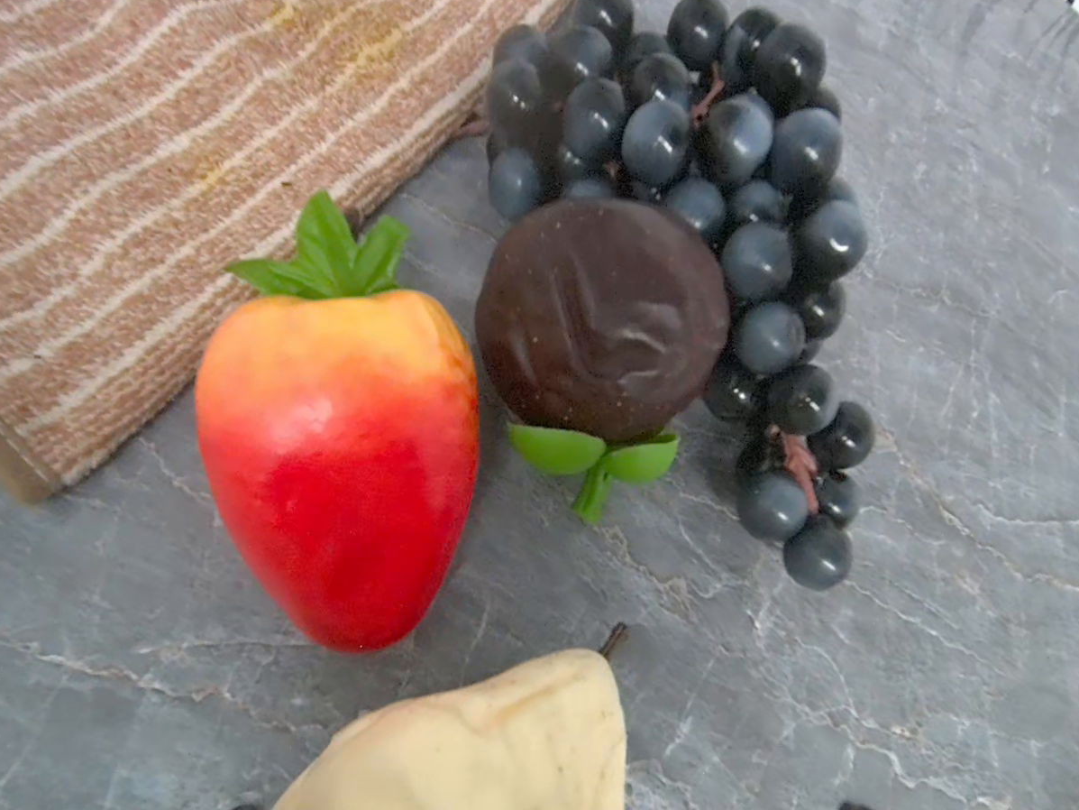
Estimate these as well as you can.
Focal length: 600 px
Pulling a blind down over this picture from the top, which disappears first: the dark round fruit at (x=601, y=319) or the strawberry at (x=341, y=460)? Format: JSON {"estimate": "the dark round fruit"}
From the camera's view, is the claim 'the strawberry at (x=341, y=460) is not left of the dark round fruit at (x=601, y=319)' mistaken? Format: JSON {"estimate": "yes"}
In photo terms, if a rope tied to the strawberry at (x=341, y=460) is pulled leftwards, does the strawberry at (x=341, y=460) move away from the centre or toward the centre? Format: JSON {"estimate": "away from the centre"}
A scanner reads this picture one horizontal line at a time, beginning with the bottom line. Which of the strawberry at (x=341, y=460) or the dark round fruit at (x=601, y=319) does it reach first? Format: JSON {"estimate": "the strawberry"}
